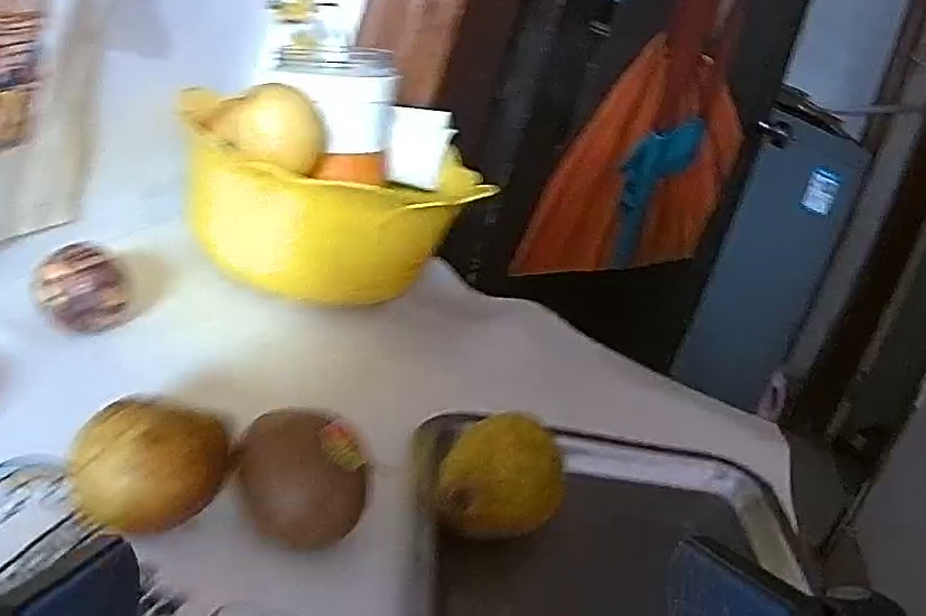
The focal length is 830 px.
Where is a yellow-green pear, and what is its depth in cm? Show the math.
Position in the image: (496, 476)
Edges: (437, 474), (563, 474)
Size in pixels = 563 - 437 = 126 px
True size ~ 5.6 cm
Depth = focal length * true size / size in pixels = 830 * 5.6 / 126 = 36.9 cm
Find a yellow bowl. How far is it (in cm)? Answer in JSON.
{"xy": [316, 227], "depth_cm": 48.3}
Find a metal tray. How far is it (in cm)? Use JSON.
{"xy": [632, 495], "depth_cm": 42.8}
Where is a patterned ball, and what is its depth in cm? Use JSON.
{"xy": [83, 288], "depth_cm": 40.7}
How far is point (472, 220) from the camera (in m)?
0.88
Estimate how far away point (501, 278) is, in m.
0.98
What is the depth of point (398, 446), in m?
0.42
